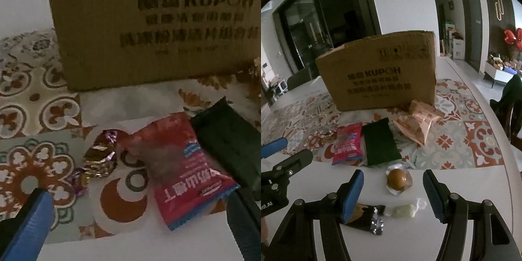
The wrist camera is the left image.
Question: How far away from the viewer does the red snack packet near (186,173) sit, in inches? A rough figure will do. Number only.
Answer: 7

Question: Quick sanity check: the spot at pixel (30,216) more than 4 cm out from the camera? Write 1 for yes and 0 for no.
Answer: 1

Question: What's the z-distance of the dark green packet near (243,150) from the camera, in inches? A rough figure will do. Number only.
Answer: 8

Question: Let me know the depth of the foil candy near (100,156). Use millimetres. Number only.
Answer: 196

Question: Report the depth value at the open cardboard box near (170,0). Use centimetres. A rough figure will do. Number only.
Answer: 20

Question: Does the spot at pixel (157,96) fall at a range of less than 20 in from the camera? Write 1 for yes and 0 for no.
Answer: 1

